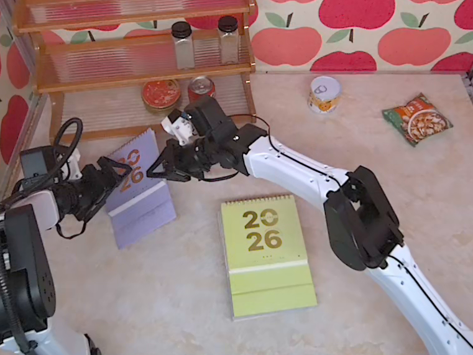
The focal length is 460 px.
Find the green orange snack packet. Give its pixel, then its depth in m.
(416, 120), 1.093 m
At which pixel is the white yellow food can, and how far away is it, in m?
(324, 90), 1.113 m
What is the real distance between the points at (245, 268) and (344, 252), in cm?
24.9
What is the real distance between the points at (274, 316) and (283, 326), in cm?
2.3
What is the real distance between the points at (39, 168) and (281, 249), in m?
0.456
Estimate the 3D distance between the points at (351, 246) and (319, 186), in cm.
9.2
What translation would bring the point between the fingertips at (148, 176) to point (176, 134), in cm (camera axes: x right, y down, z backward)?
6.1, -8.7, 2.8
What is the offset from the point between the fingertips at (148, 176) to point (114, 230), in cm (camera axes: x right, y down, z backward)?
-7.3, 11.2, -0.5
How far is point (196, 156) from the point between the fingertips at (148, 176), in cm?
13.8
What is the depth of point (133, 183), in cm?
95.0
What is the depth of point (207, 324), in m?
0.830
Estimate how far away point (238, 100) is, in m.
1.178
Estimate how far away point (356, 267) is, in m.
0.653
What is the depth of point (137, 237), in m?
0.920
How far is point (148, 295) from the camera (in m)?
0.869
